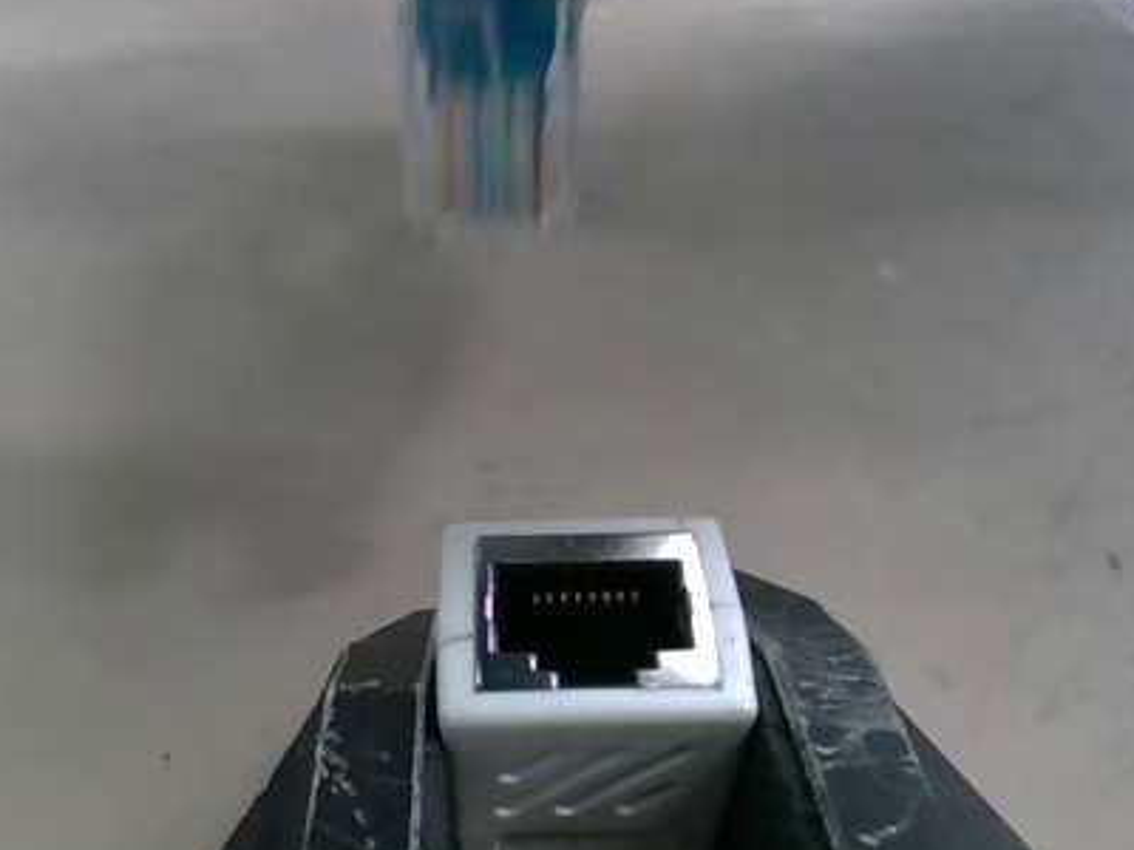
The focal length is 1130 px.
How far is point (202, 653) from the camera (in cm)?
11.3
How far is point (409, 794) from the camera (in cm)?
6.7
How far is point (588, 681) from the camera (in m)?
0.08
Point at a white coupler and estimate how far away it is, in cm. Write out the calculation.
Location: (582, 718)
Endpoints: (444, 736), (750, 729)
Apparent span = sqrt((750 - 444)^2 + (736 - 729)^2) = 306 px
Real span ≈ 2.0 cm
Depth = focal length * real span / apparent span = 1130 * 2.0 / 306 = 7.4 cm
